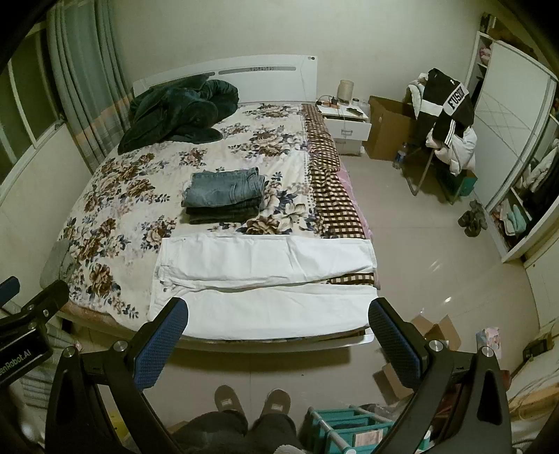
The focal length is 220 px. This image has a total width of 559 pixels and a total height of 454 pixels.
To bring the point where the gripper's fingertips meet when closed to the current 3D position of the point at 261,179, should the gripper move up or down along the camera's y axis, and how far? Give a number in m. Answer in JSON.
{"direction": "up", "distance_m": 0.259}

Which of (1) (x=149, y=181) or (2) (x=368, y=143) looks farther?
(2) (x=368, y=143)

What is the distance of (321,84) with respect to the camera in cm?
165.1

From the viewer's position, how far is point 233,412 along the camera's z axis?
683 mm

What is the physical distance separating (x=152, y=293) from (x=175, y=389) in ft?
1.96

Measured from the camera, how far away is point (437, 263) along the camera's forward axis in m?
1.30

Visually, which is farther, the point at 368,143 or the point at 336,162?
the point at 368,143

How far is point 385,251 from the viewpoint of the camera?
53.99 inches

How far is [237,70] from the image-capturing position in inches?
57.26

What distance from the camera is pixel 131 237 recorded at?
2.694 feet

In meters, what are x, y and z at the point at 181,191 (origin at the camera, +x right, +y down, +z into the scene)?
(-0.482, -0.225, 0.977)

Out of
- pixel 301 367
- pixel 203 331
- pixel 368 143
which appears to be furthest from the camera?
pixel 368 143

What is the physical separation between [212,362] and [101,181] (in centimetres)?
133.6

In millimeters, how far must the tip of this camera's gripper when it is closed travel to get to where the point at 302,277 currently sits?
600

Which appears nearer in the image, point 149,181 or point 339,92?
point 149,181

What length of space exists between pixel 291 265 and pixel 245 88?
1692 mm

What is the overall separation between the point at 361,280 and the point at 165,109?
1.55 meters

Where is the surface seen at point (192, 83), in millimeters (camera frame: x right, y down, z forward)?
(-660, -1172, 1258)

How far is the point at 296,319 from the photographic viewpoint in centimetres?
65.7

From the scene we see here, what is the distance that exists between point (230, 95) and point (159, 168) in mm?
952

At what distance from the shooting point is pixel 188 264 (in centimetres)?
74.5

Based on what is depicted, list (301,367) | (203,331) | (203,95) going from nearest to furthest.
1. (203,331)
2. (301,367)
3. (203,95)

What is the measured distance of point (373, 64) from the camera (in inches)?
55.61

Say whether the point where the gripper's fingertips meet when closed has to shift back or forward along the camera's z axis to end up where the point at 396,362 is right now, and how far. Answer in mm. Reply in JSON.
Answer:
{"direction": "back", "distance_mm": 47}

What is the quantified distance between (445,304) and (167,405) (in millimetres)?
1821

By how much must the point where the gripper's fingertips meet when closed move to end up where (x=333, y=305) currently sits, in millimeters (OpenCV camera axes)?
(180, 192, 551)

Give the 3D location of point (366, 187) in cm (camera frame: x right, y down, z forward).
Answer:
(76.5, -43.5, 175.2)
